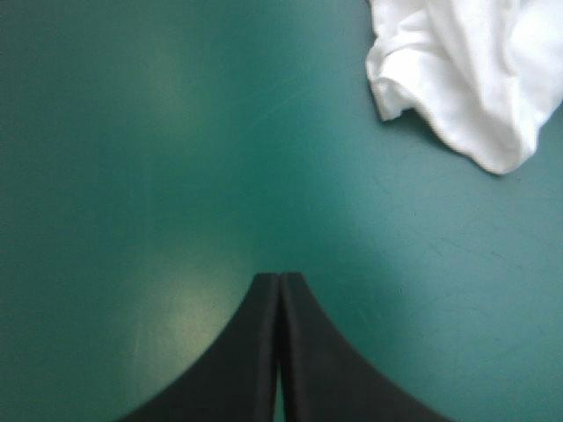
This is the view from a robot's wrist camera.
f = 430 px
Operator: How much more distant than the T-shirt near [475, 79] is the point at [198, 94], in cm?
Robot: 5.1 centimetres
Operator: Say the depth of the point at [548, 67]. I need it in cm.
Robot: 32.3 centimetres
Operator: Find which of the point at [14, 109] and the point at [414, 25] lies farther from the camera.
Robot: the point at [14, 109]
